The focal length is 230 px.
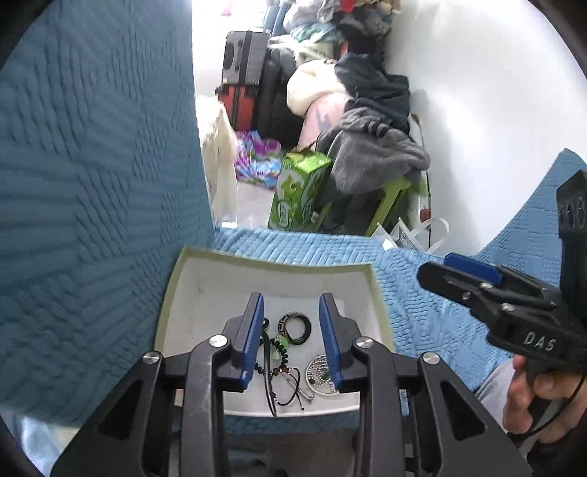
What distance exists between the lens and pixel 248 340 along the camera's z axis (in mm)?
79

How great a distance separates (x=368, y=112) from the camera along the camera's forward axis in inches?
28.17

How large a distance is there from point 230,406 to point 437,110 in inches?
46.59

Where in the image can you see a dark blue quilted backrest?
[92,165]

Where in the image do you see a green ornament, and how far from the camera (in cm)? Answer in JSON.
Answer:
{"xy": [282, 342], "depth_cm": 29.2}

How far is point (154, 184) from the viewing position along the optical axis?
0.177m

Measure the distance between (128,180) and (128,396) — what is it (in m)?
0.151

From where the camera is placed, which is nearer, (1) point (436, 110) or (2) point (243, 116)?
(1) point (436, 110)

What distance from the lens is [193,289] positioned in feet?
0.956

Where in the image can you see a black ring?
[297,327]

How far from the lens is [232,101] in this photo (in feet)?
4.002

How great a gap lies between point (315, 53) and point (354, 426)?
4.883ft

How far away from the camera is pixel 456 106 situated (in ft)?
1.991

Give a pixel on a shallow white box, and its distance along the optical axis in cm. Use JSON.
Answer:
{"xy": [206, 290], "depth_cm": 32.2}

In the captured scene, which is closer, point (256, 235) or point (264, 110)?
point (256, 235)

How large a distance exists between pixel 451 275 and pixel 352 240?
35.0 centimetres

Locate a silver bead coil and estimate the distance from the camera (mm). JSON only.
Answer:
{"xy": [320, 374], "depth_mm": 273}

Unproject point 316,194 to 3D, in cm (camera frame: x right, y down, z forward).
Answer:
(10.6, -20.0, 92.4)

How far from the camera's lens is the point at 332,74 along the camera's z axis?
842mm

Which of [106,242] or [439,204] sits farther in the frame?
[439,204]

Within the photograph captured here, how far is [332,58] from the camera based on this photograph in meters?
0.933

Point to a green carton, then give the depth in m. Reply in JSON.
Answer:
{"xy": [301, 191], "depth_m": 0.780}

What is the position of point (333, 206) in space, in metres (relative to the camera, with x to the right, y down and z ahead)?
(0.180, -0.152, 0.927)
